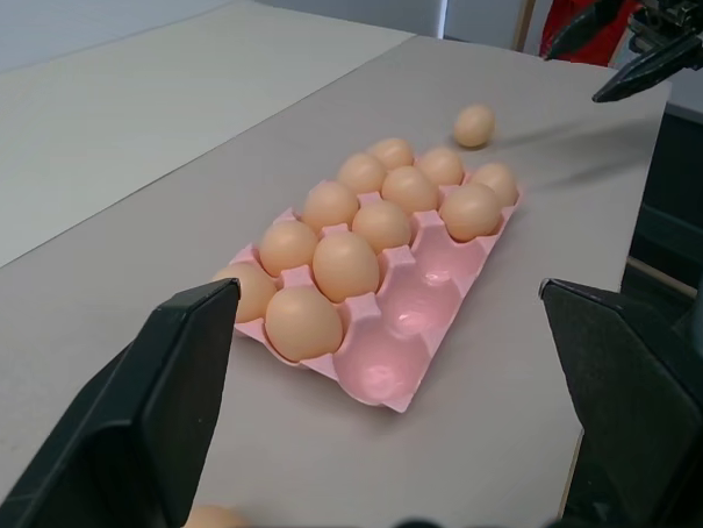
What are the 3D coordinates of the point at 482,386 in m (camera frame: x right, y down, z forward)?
(0.070, 0.066, 0.245)

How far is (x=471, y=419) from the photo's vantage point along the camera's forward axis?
22.9 cm

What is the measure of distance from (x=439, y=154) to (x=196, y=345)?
31.2 centimetres

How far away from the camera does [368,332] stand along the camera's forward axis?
0.245 metres

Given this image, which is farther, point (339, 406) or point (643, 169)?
point (643, 169)

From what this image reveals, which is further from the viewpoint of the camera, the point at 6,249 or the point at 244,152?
the point at 244,152

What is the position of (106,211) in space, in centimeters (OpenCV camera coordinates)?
(-19.4, -4.2, 35.9)

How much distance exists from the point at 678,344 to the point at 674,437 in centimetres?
1.4

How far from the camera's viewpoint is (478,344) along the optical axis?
268mm

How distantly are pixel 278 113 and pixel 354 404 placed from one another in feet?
1.204

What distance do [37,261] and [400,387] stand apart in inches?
10.44

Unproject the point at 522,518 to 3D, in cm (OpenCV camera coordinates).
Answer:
(7.4, 11.0, 19.5)

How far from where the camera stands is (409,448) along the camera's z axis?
21.6 cm

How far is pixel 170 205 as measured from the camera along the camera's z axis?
0.366 metres

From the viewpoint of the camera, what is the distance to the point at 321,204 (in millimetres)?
303

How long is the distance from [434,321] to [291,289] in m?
0.081

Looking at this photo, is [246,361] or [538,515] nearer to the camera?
[538,515]

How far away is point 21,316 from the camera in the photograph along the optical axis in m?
0.274

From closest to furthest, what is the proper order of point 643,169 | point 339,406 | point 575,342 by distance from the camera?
1. point 575,342
2. point 339,406
3. point 643,169

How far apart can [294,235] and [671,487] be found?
0.752 ft

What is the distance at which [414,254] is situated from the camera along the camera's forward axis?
284 millimetres

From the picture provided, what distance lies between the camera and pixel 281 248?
271 millimetres

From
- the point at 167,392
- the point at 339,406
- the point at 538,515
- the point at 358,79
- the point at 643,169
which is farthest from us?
the point at 358,79
